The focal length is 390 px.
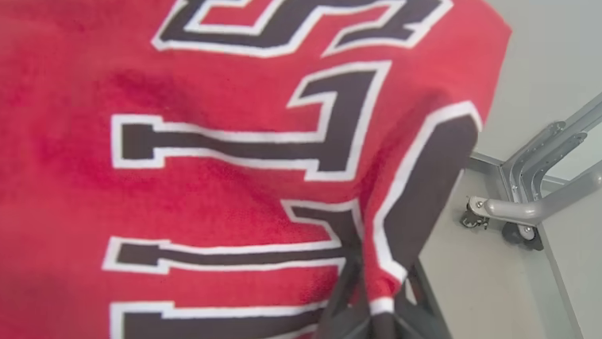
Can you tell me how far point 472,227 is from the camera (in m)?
0.79

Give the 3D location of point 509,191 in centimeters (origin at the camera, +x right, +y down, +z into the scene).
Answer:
(47.6, 4.5, 83.8)

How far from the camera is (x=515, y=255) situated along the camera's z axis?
0.78 m

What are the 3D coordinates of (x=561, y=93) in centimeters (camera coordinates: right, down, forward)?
(50.2, -15.3, 70.4)

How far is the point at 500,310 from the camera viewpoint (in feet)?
2.24

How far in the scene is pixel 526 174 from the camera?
85.2 centimetres

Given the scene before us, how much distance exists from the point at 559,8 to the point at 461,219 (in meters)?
0.42

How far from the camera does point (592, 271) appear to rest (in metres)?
0.61

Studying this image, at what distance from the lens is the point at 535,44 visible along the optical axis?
24.87 inches

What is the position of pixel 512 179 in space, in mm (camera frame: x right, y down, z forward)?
(494, 18, 858)

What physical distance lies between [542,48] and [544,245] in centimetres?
38.5

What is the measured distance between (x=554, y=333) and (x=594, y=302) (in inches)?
5.47

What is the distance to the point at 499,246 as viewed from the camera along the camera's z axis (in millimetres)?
779

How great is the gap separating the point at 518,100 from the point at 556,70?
3.33 inches

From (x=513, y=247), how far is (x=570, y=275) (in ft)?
0.49

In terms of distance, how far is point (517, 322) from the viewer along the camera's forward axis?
0.68 metres

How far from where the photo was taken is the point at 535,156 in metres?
0.80
